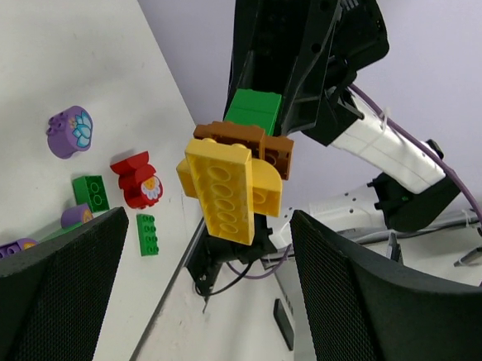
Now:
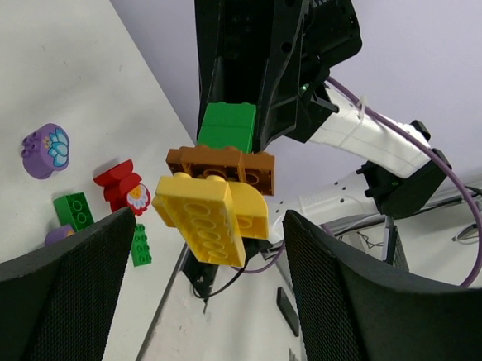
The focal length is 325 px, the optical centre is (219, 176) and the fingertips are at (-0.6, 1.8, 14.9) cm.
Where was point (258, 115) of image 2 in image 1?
[282, 104]
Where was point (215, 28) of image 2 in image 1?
[251, 24]
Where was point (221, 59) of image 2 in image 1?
[253, 53]
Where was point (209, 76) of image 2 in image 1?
[241, 66]
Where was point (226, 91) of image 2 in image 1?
[254, 82]
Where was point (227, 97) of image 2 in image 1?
[255, 87]
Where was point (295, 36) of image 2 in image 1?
[325, 39]
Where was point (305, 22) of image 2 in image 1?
[336, 27]
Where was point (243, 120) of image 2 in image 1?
[268, 106]
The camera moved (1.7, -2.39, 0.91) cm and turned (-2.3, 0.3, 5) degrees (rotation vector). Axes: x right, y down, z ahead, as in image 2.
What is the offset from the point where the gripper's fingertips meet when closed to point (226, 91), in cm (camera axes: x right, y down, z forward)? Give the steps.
Same point in image 1: (254, 82)
Lens distortion: small
Corrected for the turn = (254, 82) rotated by (2.3, -0.3, -5) degrees = (244, 65)
Parallax in y = 65 − 91 = -26 px
Pixels from centre = 65 − 176 = -111 px
Depth = (focal length × move down − pixels from centre × move ahead) / parallax = (325 × (-2.39) − (-111) × 0.91) / (-26) = (-776.75 − (-101.01)) / (-26) = -675.74 / (-26) = 26.0 cm
Right of the camera = (x − centre x) × depth / focal length = (226 − 219) × 26.0 / 325 = 0.6 cm
Down from the camera = (y − centre y) × depth / focal length = (91 − 176) × 26.0 / 325 = -6.8 cm
From the fingertips = (right, down, depth) − fingertips = (0.6, -6.8, 26.0) − (-0.6, 1.8, 14.9) = (1.2, -8.6, 11.1) cm
Would the fingertips close on that exact spot? no
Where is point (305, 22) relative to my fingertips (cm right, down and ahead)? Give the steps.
Same point in image 1: (336, 27)
Lens distortion: small
Corrected for the turn = (336, 27) rotated by (2.3, -0.3, -5) degrees = (322, 1)
Parallax in y = 1 − 22 = -21 px
Pixels from centre = 1 − 176 = -175 px
Depth = (focal length × move down − pixels from centre × move ahead) / parallax = (325 × (-2.39) − (-175) × 0.91) / (-21) = (-776.75 − (-159.25)) / (-21) = -617.5 / (-21) = 29.4 cm
Right of the camera ≈ 7.9 cm
Down from the camera ≈ -14.1 cm
From the fingertips = (right, down, depth) − fingertips = (7.9, -14.1, 29.4) − (-0.6, 1.8, 14.9) = (8.5, -15.9, 14.5) cm
Would the fingertips close on that exact spot? no
